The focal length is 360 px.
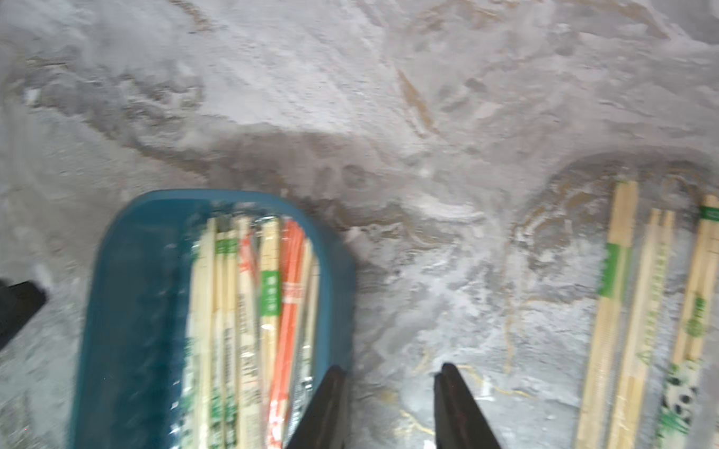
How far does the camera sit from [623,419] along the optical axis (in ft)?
0.60

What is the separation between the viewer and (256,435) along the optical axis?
241mm

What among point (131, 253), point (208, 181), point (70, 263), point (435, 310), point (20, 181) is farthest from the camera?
point (20, 181)

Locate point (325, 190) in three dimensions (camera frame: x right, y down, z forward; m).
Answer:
(-0.024, -0.024, 0.260)

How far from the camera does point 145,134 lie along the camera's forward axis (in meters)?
0.33

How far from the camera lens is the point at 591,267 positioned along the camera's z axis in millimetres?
193

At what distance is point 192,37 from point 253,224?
0.601 ft

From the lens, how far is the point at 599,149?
192 mm

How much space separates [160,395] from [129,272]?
0.294 ft

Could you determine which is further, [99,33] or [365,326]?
[99,33]

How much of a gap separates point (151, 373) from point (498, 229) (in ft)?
0.84

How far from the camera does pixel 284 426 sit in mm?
237

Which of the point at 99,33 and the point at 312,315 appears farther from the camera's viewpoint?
the point at 99,33

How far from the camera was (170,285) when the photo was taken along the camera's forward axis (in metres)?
0.28

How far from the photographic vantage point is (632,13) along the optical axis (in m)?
0.19

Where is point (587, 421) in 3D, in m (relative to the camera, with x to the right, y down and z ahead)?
(0.123, 0.097, 0.190)

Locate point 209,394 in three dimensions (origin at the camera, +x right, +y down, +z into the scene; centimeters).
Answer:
(-9.5, 10.1, 25.6)

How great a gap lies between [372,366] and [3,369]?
0.36 m

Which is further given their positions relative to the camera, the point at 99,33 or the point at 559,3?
the point at 99,33

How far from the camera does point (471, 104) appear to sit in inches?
8.71

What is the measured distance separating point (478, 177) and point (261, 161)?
0.17 metres

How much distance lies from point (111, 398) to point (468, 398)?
0.854 ft

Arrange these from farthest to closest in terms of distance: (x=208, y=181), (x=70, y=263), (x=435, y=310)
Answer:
(x=70, y=263) → (x=208, y=181) → (x=435, y=310)
